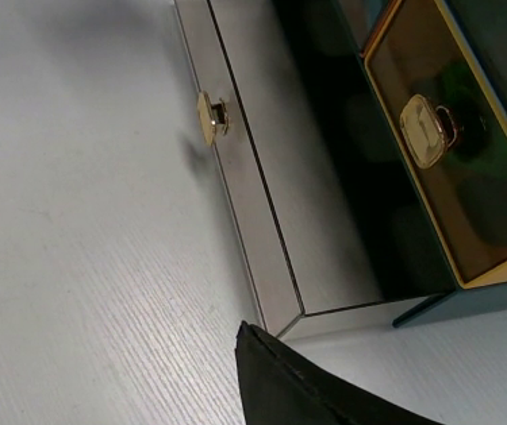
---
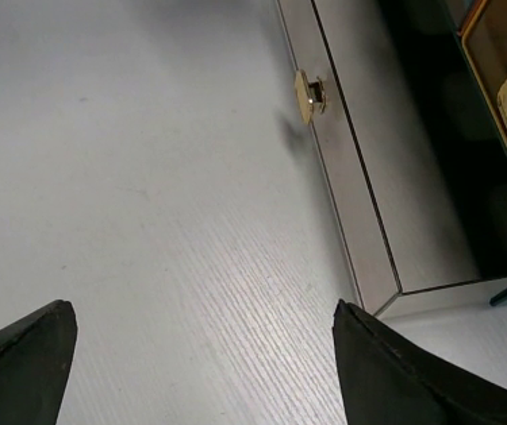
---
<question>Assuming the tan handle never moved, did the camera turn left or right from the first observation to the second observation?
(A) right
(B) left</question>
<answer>(B)</answer>
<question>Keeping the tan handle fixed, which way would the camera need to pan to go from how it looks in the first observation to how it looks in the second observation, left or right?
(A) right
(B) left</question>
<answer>(B)</answer>
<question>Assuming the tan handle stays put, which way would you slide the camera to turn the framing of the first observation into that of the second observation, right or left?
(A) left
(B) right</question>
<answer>(A)</answer>
